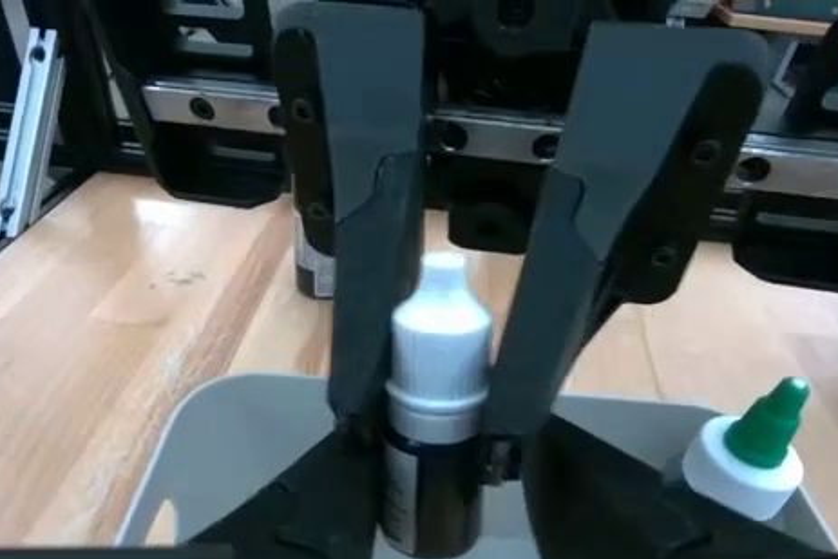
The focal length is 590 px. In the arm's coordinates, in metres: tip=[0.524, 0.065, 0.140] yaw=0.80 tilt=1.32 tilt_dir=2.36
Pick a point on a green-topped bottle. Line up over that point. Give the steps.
Green-topped bottle: at (753, 444)
Where the gripper would land: (452, 428)
Offset right in the image ≈ 0.085 m
Offset up in the image ≈ 0.030 m, after correcting for the viewing angle (in raw pixels, the point is below the landing spot)
Image right, in the arm's axes = (cos(yaw), sin(yaw)) = (cos(0.80), sin(0.80)) = (0.697, 0.717)
Image up, in the arm's axes = (-sin(yaw), cos(yaw)) = (-0.717, 0.697)
Move = offset right × image right + offset up × image up = 0.085 × (0.697, 0.717) + 0.030 × (-0.717, 0.697) = (0.038, 0.082) m
Goal = tip + move = (0.524, 0.065) + (0.038, 0.082) = (0.562, 0.147) m
Distance to move = √(0.038² + 0.082²) = 0.090 m
Lined up already (within 0.02 m)? 0.090 ≥ 0.02, so no
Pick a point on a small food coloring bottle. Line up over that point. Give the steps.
Small food coloring bottle: at (437, 426)
Where the gripper would land: (452, 428)
Offset right in the image ≈ -0.006 m
Offset up in the image ≈ -0.017 m
Image right, in the arm's axes = (cos(yaw), sin(yaw)) = (cos(0.80), sin(0.80)) = (0.697, 0.717)
Image up, in the arm's axes = (-sin(yaw), cos(yaw)) = (-0.717, 0.697)
Move = offset right × image right + offset up × image up = -0.006 × (0.697, 0.717) + (-0.017) × (-0.717, 0.697) = (0.008, -0.016) m
Goal = tip + move = (0.524, 0.065) + (0.008, -0.016) = (0.532, 0.049) m
Distance to move = √(0.008² + (-0.016)²) = 0.018 m
Lined up already (within 0.02 m)? 0.018 < 0.02, so yes
